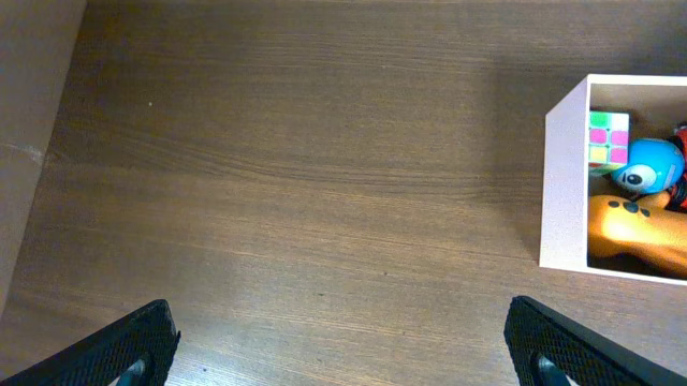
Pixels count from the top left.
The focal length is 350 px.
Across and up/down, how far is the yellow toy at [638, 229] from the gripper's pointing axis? right 281 mm; down 105 mm
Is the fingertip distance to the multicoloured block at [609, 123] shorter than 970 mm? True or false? true
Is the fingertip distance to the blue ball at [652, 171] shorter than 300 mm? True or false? false
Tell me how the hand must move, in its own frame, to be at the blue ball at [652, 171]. right 311 mm; down 61 mm; forward 253 mm
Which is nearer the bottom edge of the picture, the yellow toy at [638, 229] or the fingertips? the fingertips
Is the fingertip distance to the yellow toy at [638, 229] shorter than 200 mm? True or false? false
